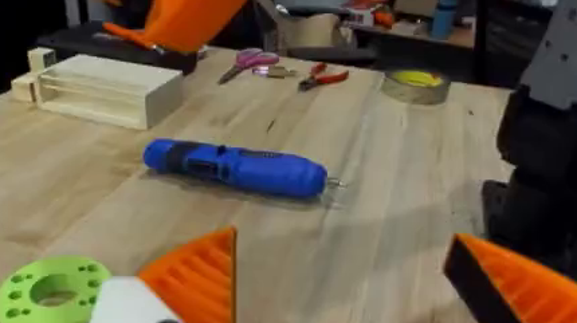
Operator: Give the true size of the pale wooden block along its longest axis. Roughly is fine.
Robot: I'd put the pale wooden block at 8 inches.
